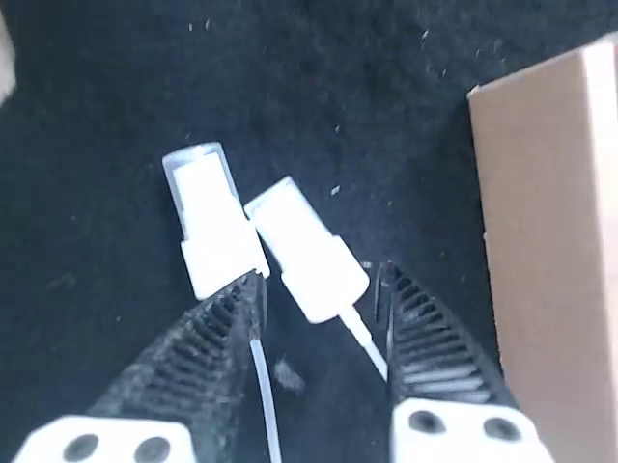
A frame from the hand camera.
Pixel column 577, row 349 sits 4.8 in from the camera.
In camera coordinates, pixel column 284, row 182 has a depth of 5.5 in.
Measured from the camera, the farther of pixel column 102, row 99 and pixel column 426, row 161 is pixel column 426, row 161.
Between pixel column 442, row 121 and pixel column 603, row 440, the one that lies farther from the camera is pixel column 442, row 121.
The distance from the camera to pixel column 99, row 54 is 5.1 in.
